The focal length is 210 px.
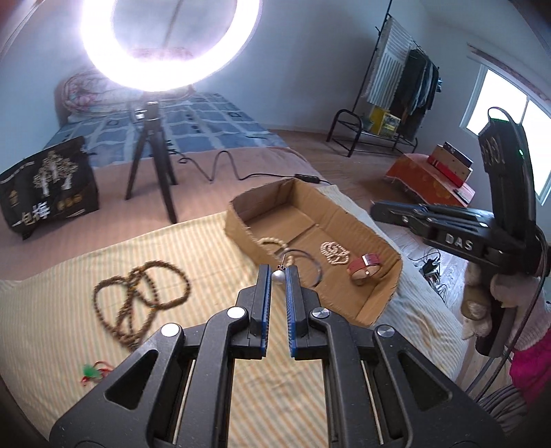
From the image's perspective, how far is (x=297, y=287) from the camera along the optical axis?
0.098 metres

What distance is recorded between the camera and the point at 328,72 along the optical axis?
162.0 centimetres

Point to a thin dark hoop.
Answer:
[315,267]

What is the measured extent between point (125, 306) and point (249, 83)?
1694 mm

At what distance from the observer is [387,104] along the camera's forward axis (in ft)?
5.795

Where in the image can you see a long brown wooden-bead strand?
(141, 296)

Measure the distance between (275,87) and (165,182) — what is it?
1626 mm

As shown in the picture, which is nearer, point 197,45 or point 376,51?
point 197,45

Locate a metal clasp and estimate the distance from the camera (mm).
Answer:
(364, 265), 284 mm

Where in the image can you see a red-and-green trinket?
[92,372]

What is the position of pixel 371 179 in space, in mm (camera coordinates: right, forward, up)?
(753, 1553, 307)

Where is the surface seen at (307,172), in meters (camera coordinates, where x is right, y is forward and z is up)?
(0.088, 0.592, 0.128)

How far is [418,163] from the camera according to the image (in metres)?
1.342

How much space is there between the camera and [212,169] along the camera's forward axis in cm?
48.5

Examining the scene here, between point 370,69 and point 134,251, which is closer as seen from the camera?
point 134,251

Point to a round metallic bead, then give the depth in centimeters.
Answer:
[278, 276], 14.6 centimeters

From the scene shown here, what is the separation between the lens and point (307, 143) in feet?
5.826

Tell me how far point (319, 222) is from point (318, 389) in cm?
29.3

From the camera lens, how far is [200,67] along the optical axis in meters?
0.237

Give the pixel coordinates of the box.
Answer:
(241, 238)

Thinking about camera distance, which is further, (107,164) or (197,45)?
(107,164)

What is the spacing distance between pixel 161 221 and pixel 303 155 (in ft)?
4.469

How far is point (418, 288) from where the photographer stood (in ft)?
1.161
